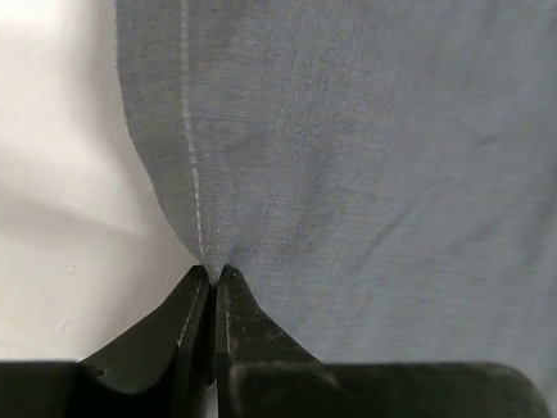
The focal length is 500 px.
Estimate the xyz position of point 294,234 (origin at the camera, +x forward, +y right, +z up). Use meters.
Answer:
(0.165, 0.005, -0.008)

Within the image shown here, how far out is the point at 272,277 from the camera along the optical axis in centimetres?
16.7

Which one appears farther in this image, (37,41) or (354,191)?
(354,191)

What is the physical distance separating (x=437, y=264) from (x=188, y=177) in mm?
99

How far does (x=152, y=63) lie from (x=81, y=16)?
0.033 meters

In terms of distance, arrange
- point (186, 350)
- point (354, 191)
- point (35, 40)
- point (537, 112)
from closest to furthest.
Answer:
point (186, 350), point (35, 40), point (354, 191), point (537, 112)

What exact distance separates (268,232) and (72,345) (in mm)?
78

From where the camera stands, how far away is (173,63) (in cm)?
14.0

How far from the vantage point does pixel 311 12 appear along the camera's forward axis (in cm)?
15.9

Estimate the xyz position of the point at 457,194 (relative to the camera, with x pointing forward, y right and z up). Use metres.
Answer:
(0.190, 0.065, 0.005)

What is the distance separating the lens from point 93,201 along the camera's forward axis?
0.522 ft

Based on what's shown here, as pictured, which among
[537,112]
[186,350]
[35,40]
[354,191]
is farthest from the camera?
[537,112]

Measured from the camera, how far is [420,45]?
17.7cm

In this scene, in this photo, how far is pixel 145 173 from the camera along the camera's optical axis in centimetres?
16.2

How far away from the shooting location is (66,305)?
0.162 metres

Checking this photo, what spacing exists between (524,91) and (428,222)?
0.060m

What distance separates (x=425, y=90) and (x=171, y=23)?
9.2 cm

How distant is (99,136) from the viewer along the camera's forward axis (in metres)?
0.156

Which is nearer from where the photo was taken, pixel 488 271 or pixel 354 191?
pixel 354 191

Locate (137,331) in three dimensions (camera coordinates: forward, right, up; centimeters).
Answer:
(9.1, -2.6, -2.3)

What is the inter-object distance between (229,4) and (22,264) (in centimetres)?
10.4

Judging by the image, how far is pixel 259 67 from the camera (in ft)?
0.500

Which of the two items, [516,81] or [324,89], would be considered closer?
[324,89]
